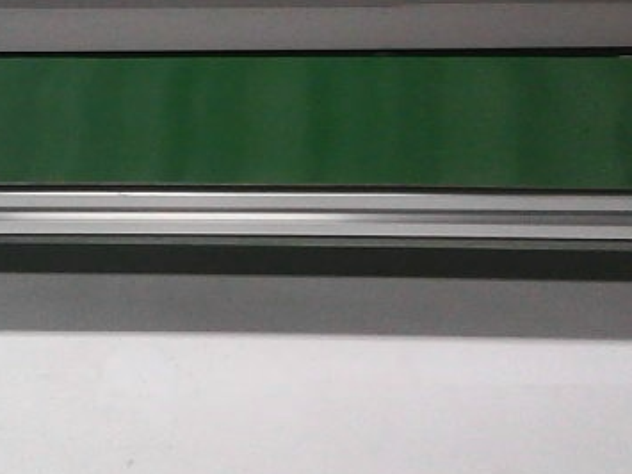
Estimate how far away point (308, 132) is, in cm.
40.3
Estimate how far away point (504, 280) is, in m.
0.410
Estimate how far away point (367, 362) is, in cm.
35.8
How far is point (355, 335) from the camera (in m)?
0.375
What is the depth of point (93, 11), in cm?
68.8
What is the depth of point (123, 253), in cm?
43.7
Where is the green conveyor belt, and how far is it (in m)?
(483, 123), 0.404 m
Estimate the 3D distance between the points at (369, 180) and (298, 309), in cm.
7.5
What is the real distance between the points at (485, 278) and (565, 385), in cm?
7.5
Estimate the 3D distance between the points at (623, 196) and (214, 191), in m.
0.165
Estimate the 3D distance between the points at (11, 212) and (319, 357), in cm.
14.3
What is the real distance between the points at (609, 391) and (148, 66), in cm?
27.8
